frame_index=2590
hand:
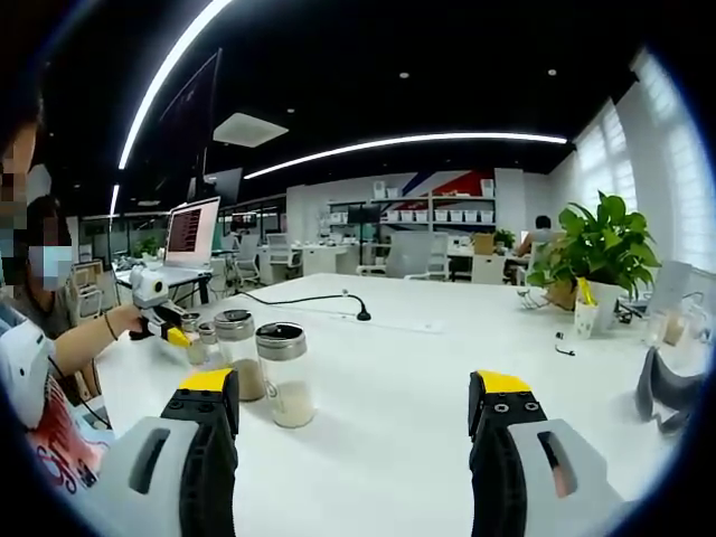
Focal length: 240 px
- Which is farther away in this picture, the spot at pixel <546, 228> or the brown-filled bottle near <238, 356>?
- the spot at pixel <546, 228>
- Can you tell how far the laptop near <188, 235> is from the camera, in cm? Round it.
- 71 cm
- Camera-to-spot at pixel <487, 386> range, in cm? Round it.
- 9 cm
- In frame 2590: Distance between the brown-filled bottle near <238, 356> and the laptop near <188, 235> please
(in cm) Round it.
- 69 cm
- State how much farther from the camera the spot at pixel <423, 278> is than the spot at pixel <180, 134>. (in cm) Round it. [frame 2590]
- 116 cm
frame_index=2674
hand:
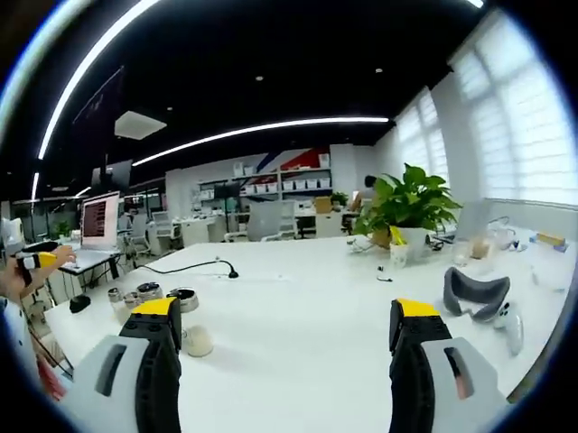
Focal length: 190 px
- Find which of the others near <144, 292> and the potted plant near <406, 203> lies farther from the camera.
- the potted plant
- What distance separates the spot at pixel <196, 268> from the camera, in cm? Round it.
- 75 cm
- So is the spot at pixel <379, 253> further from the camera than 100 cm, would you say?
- no
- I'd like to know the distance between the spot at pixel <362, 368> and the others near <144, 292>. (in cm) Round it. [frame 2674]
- 38 cm
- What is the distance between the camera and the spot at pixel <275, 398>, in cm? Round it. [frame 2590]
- 22 cm
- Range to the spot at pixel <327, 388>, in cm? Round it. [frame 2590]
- 32 cm
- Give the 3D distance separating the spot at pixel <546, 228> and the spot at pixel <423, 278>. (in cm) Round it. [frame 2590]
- 177 cm
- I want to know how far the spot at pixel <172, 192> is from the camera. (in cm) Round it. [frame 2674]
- 504 cm
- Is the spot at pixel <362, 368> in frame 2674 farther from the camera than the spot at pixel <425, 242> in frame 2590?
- no
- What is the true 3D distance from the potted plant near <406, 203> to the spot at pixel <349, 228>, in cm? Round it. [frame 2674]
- 250 cm
